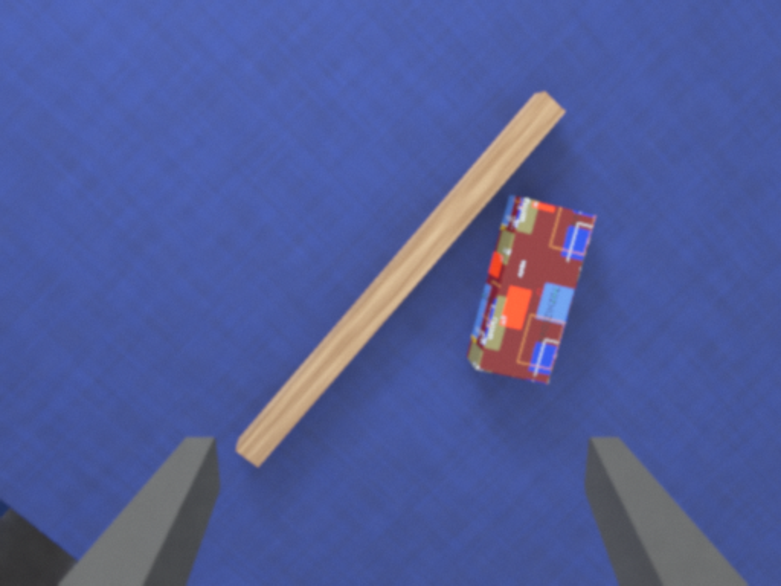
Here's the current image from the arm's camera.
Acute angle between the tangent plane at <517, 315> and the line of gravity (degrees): 90°
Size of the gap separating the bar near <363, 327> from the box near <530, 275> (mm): 12 millimetres
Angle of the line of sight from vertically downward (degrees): 12°
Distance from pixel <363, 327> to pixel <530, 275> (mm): 99 millimetres
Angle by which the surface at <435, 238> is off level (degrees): 0°
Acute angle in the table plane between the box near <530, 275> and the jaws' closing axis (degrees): 76°
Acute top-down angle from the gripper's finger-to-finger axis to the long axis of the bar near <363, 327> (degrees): 49°
